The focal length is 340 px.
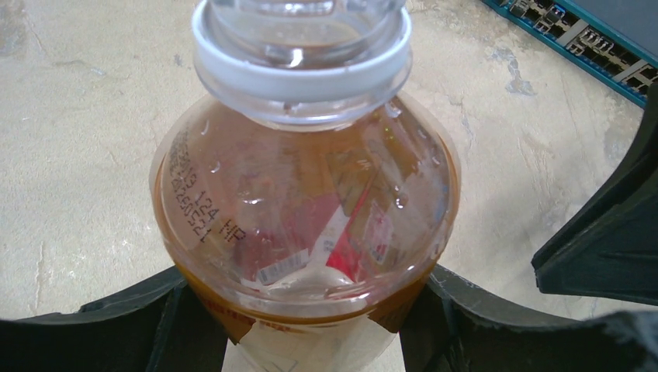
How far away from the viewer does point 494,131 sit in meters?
0.291

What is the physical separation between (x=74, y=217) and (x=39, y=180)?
0.032 m

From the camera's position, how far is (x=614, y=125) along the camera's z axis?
326 mm

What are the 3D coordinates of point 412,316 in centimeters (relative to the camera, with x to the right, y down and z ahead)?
(2.5, 4.1, 10.5)

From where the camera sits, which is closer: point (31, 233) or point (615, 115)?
point (31, 233)

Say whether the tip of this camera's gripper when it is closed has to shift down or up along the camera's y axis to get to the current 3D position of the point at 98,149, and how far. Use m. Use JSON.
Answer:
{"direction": "up", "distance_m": 0.049}

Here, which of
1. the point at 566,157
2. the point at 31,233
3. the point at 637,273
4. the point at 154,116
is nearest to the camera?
the point at 637,273

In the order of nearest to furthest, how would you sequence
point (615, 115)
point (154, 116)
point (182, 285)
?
point (182, 285) < point (154, 116) < point (615, 115)

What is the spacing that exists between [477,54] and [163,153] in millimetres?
289

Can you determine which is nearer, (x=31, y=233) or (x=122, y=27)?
(x=31, y=233)

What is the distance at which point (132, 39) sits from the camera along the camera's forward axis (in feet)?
0.810

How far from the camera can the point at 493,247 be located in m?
0.251

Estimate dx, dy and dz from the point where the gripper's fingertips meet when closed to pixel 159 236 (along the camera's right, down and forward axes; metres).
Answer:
(-0.099, 0.006, 0.056)

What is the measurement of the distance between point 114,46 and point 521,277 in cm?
34.4

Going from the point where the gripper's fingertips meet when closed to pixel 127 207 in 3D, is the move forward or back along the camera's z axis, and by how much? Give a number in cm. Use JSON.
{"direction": "forward", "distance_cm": 5.8}

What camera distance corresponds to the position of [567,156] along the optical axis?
29.9 centimetres

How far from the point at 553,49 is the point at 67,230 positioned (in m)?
0.447

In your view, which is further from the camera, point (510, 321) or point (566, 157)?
point (566, 157)

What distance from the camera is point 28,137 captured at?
208mm

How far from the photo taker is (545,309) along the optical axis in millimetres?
243

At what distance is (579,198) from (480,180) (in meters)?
0.095

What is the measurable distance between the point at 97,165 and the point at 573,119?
397 mm

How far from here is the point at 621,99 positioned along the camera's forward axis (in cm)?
34.1

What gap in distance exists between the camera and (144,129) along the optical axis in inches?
8.88

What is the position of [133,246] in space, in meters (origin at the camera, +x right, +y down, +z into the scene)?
(-0.120, 0.035, 0.200)

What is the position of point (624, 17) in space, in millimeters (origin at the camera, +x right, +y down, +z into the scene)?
(277, -162, 316)

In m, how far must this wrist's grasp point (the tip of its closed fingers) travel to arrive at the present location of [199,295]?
0.062
